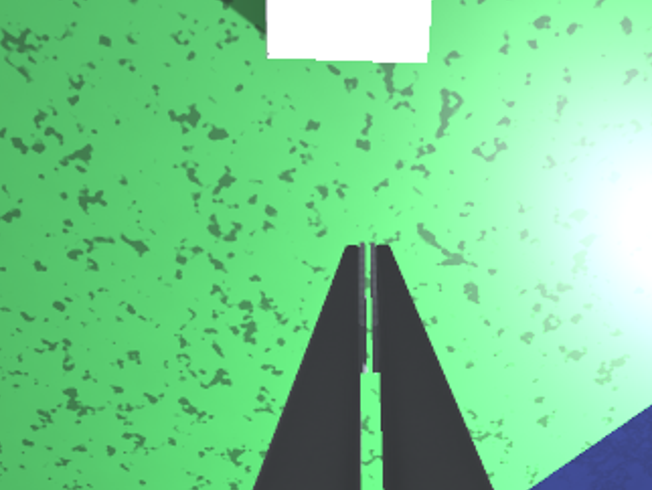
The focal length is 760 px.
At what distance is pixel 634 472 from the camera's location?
1.906 metres

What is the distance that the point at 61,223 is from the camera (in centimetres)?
43.8

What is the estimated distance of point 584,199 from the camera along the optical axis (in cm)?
41.5

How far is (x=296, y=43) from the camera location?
0.346m

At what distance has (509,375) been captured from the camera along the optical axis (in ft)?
1.599

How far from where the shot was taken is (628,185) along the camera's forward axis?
0.409m

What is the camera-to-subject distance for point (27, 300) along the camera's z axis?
1.537 feet

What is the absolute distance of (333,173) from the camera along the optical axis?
41.3 cm
